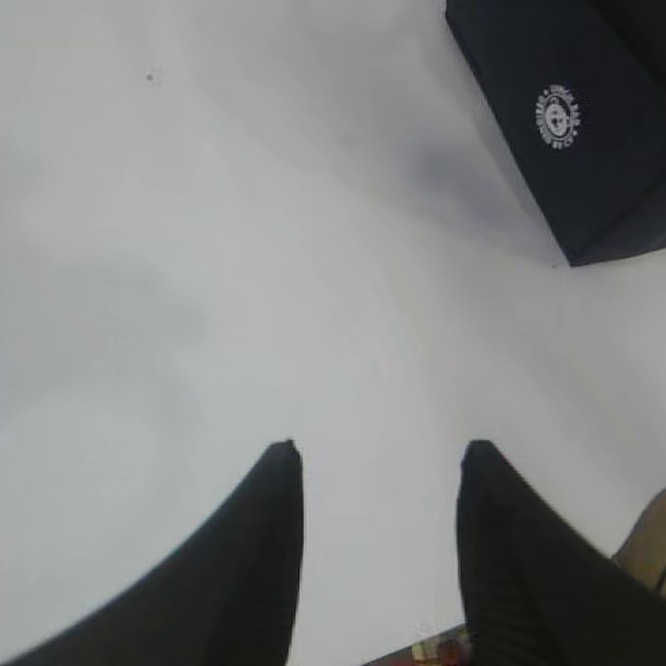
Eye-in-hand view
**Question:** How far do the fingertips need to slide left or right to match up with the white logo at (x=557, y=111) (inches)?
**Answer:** 4 in right.

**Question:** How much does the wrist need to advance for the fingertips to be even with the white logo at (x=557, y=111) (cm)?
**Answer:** 29 cm.

